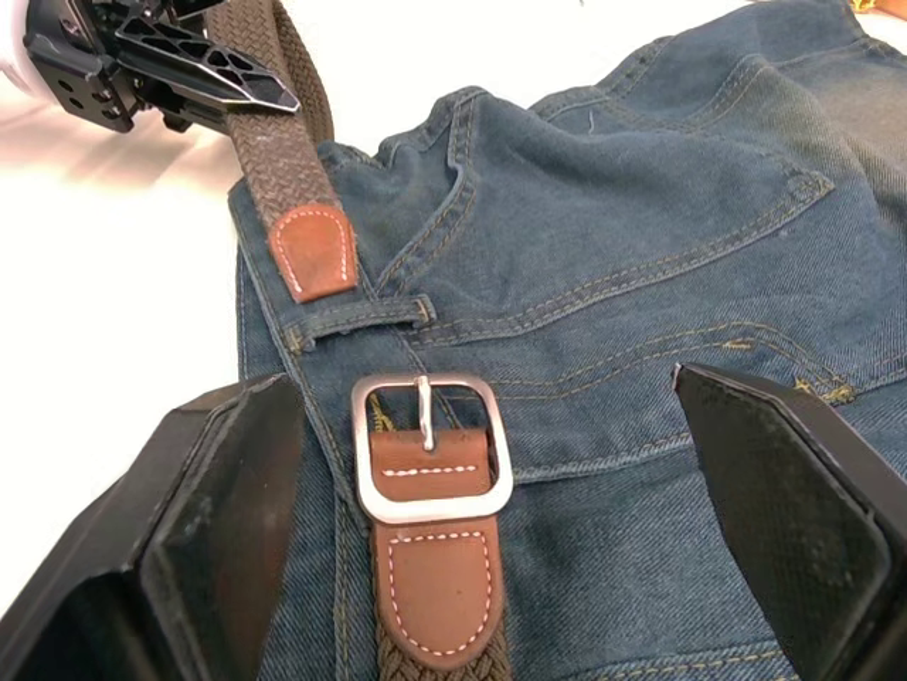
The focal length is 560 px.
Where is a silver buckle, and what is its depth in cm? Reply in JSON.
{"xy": [389, 511], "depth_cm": 12.8}
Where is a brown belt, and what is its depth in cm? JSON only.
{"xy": [440, 580], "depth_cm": 12.2}
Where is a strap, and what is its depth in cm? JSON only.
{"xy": [309, 230], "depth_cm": 20.4}
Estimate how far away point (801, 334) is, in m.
0.194
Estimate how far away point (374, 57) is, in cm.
39.9
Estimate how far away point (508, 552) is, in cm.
14.7
